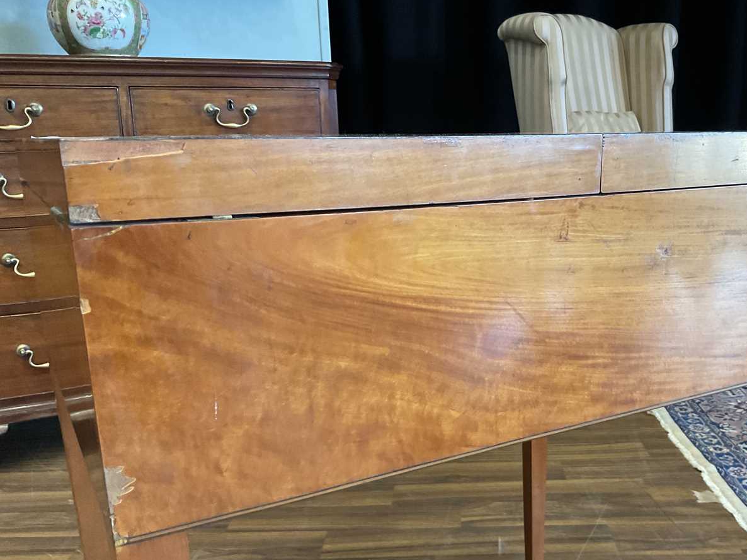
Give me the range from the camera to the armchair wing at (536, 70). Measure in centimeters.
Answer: approximately 382.0 centimeters
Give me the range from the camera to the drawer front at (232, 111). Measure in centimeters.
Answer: approximately 322.1 centimeters
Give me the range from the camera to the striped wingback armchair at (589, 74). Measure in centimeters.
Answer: approximately 413.1 centimeters
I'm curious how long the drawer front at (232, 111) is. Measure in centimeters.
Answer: approximately 55.1 centimeters
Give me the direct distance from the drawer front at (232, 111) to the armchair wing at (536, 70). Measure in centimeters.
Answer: approximately 113.4 centimeters
